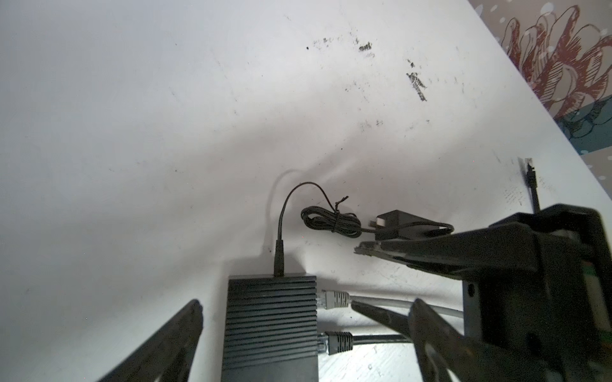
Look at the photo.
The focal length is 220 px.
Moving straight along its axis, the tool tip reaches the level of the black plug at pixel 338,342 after 0.04 m.
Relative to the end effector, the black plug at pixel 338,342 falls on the right.
